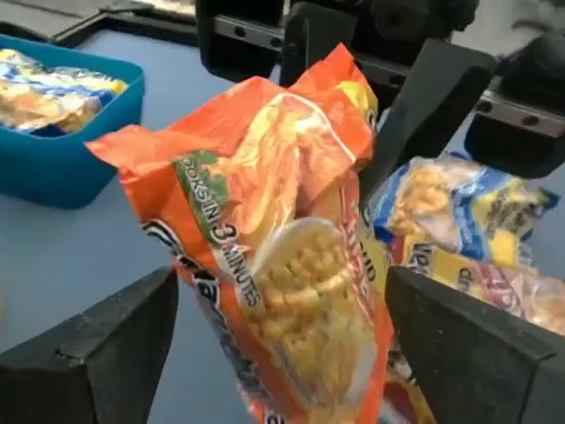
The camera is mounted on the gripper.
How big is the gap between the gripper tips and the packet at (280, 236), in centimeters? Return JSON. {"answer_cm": 2.7}
